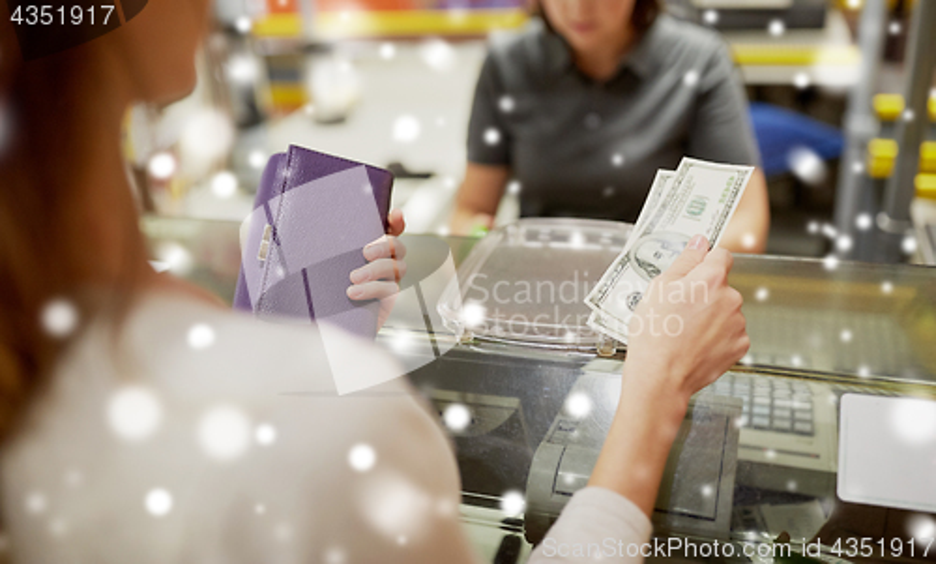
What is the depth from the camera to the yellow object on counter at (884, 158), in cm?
249.6
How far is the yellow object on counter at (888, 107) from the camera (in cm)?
250.0
